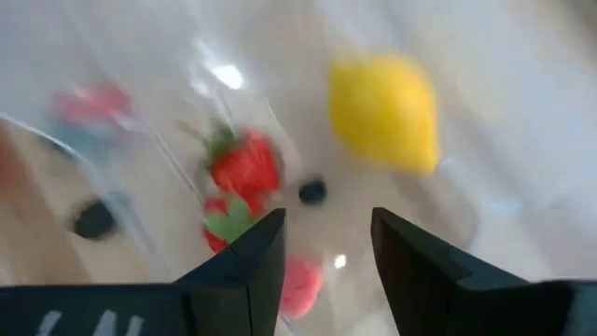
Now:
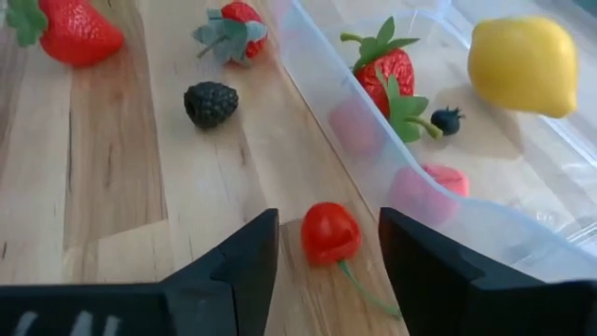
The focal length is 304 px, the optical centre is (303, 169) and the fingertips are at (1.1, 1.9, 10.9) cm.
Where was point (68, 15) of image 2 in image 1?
out of view
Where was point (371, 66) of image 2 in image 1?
[222, 166]
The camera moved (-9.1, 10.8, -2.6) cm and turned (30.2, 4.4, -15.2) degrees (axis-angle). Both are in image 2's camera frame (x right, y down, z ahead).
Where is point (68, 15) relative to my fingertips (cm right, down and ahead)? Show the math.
In image 1: out of view, so can't triangulate
Estimated depth ≈ 16.0 cm
Right of the camera ≈ -12.5 cm
Down from the camera ≈ -8.2 cm
From the fingertips = (right, down, depth) − fingertips = (-12.5, -8.2, 16.0) − (1.1, 1.9, 10.9) = (-13.6, -10.1, 5.1) cm
Between the fingers? no
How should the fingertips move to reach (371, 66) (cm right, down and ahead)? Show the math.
In image 1: (222, 166)
Lens distortion: small
Corrected for the turn = (222, 166) rotated by (-30.2, -4.4, 15.2) degrees = (165, 312)
Shift in y = 312 − 66 = 246 px
Pixels from centre = 312 − 169 = 143 px
Depth = (focal length × move down − pixels from centre × move ahead) ÷ shift = (304 × 10.8 − 143 × (-2.6)) ÷ 246 = (3283.2 − (-371.8)) ÷ 246 = 3655 ÷ 246 = 14.9 cm
Right of the camera = (x − centre x) × depth ÷ focal length = (371 − 303) × 14.9 ÷ 304 = 3.3 cm
Down from the camera = (y − centre y) × depth ÷ focal length = (66 − 169) × 14.9 ÷ 304 = -5.0 cm
From the fingertips = (right, down, depth) − fingertips = (3.3, -5.0, 14.9) − (1.1, 1.9, 10.9) = (2.2, -6.9, 4.0) cm
Between the fingers? no
